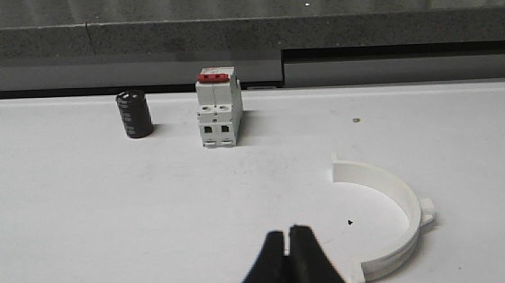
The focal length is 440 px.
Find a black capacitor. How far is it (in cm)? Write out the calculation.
Location: (132, 105)
Edges: (128, 91), (141, 137)
Span in pixels = √((141 - 128)² + (137 - 91)²) = 48 px
Real span ≈ 5.1 cm
Depth = focal length × real span / span in pixels = 440 × 5.1 / 48 = 46.8 cm
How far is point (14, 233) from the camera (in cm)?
37.2
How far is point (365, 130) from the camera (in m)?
0.479
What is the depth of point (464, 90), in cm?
54.4
